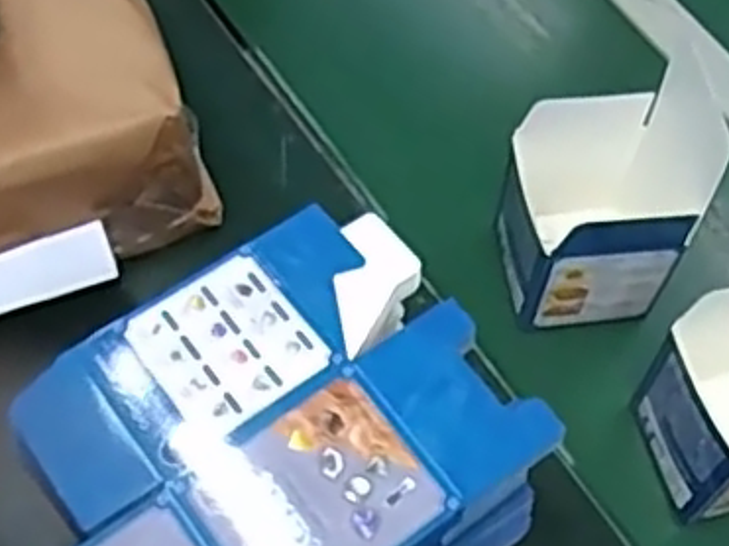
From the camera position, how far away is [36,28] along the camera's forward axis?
0.630 metres

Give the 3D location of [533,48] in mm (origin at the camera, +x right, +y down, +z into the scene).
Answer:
(118, -157, 761)

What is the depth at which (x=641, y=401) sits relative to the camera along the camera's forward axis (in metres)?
0.624

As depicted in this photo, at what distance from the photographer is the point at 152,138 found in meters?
0.590

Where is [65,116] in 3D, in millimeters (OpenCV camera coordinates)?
(-158, -83, 600)

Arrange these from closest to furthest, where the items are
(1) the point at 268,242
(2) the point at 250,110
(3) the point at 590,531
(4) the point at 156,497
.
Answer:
(4) the point at 156,497, (1) the point at 268,242, (3) the point at 590,531, (2) the point at 250,110

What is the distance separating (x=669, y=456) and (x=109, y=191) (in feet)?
1.120

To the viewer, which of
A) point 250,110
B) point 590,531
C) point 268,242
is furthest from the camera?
point 250,110

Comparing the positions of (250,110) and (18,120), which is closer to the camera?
(18,120)

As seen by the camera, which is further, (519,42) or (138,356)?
(519,42)

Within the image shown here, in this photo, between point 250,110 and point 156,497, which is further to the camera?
point 250,110

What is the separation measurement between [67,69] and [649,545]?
0.417m

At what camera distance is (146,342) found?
0.487 metres

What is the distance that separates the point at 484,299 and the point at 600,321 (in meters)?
0.071

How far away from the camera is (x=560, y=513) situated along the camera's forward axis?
23.54 inches

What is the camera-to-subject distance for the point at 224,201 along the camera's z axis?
683 millimetres

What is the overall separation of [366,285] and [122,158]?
6.77 inches

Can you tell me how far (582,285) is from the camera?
61.4 cm

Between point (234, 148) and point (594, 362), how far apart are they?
25.9 centimetres

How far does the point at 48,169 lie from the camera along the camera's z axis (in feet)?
1.912

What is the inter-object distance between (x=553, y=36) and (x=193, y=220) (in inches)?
11.24

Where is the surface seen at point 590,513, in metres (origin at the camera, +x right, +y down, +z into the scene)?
(0.124, 0.132, 0.597)

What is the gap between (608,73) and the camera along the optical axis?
2.448 feet
